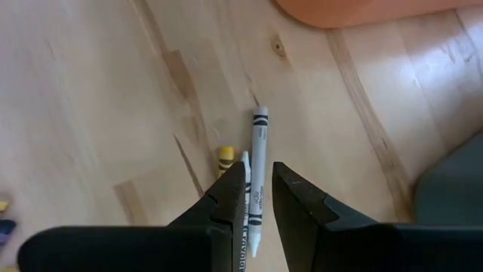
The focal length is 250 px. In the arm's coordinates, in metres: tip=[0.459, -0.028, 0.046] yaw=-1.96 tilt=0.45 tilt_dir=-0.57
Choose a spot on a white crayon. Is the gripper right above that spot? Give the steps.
White crayon: pixel (260, 113)
Going straight down, the gripper lands at: (251, 171)
Offset right in the image ≈ 0.005 m
Offset up in the image ≈ 0.036 m
Image right, in the arm's axes = (cos(yaw), sin(yaw)) = (cos(-1.96), sin(-1.96)) = (-0.379, -0.925)
Image up, in the arm's axes = (-sin(yaw), cos(yaw)) = (0.925, -0.379)
Move = offset right · image right + offset up · image up = 0.005 · (-0.379, -0.925) + 0.036 · (0.925, -0.379) = (0.031, -0.018) m
New position = tip + move = (0.459, -0.028) + (0.031, -0.018) = (0.490, -0.046) m
Distance to move = √(0.031² + (-0.018)²) = 0.036 m
Lined up (within 0.02 m)? 0.036 ≥ 0.02, so no
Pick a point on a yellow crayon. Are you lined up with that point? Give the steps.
Yellow crayon: pixel (227, 150)
Going straight down, the gripper lands at: (251, 171)
Offset right in the image ≈ -0.015 m
Offset up in the image ≈ 0.012 m
Image right, in the arm's axes = (cos(yaw), sin(yaw)) = (cos(-1.96), sin(-1.96)) = (-0.379, -0.925)
Image up, in the arm's axes = (-sin(yaw), cos(yaw)) = (0.925, -0.379)
Move = offset right · image right + offset up · image up = -0.015 · (-0.379, -0.925) + 0.012 · (0.925, -0.379) = (0.017, 0.009) m
New position = tip + move = (0.459, -0.028) + (0.017, 0.009) = (0.476, -0.019) m
Distance to move = √(0.017² + 0.009²) = 0.019 m
Lined up (within 0.02 m)? 0.019 < 0.02, so yes
